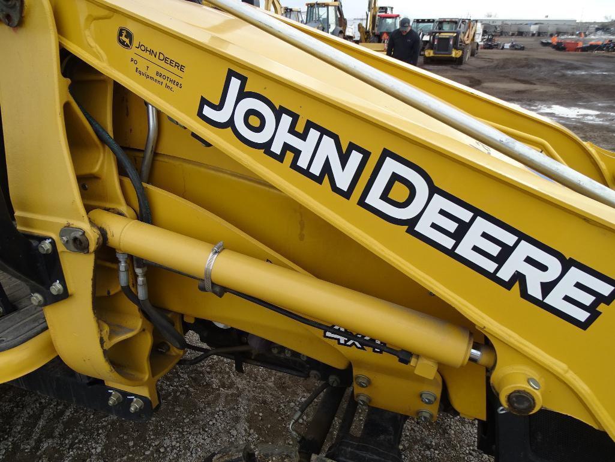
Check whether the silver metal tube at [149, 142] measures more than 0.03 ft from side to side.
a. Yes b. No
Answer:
a
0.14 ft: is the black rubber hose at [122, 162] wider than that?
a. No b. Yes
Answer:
a
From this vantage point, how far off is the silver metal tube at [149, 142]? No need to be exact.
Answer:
5 ft
